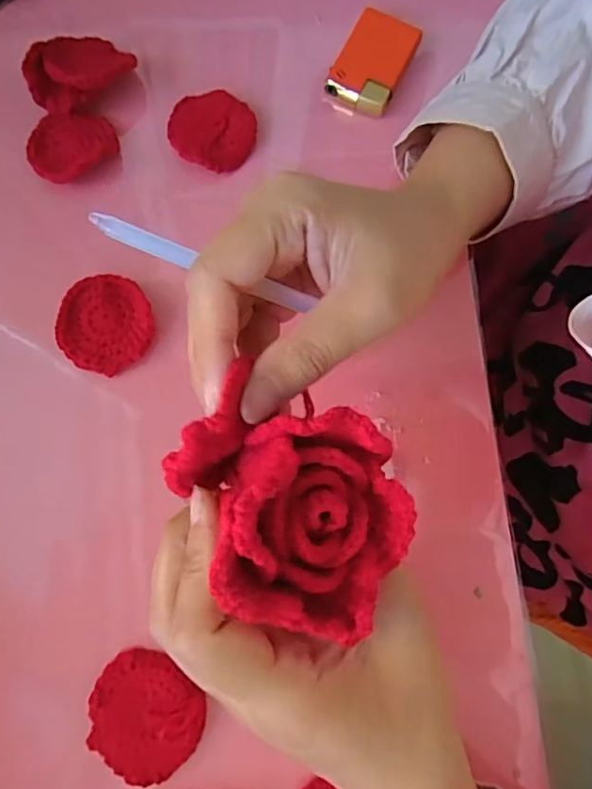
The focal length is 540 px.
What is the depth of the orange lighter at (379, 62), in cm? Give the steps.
Edges: (395, 16), (347, 107)
Physical size ≈ 6.0 cm
Size in the image = √((395 - 347)² + (107 - 16)²) = 103 px
Depth = focal length × physical size / size in the image = 540 × 6.0 / 103 = 31.5 cm
